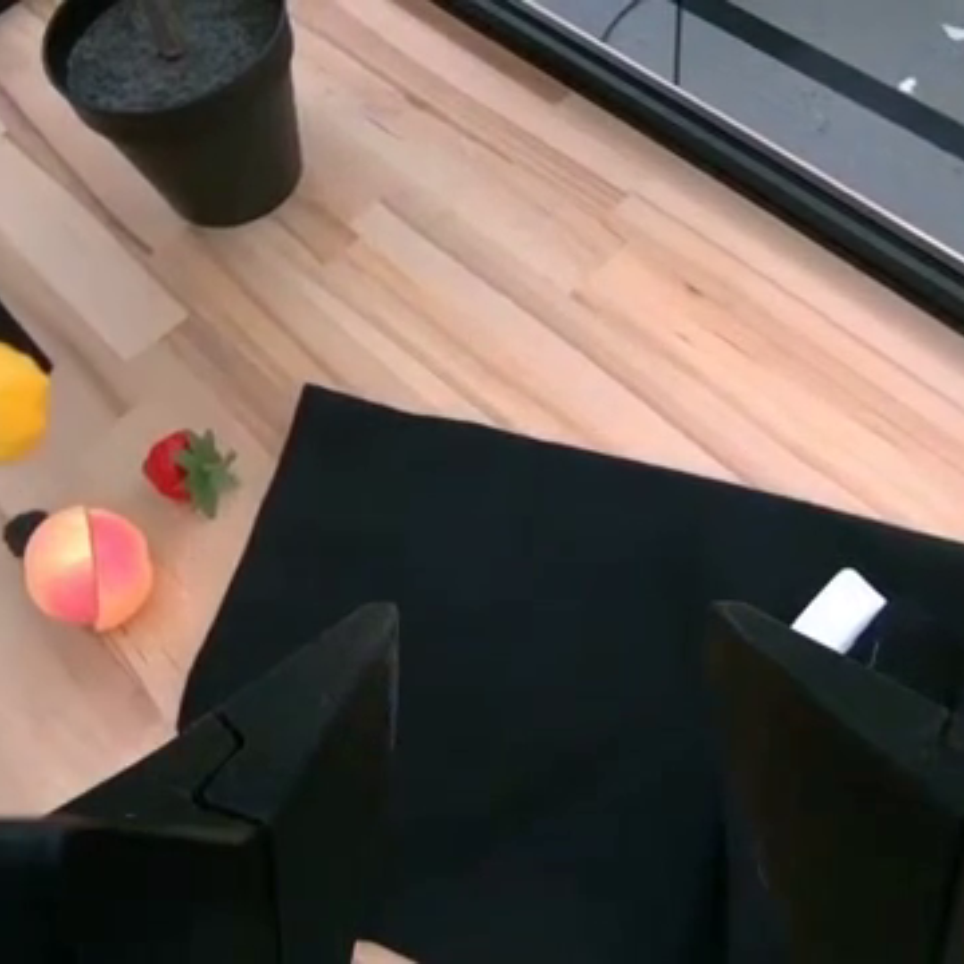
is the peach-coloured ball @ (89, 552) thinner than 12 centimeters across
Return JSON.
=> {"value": true}
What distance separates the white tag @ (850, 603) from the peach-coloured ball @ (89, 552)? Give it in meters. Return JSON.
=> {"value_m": 0.317}
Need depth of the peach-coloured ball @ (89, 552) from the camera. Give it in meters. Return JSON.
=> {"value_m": 0.361}
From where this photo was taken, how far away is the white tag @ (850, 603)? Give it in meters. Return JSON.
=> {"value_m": 0.363}
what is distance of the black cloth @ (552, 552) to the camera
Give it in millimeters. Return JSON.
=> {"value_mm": 388}
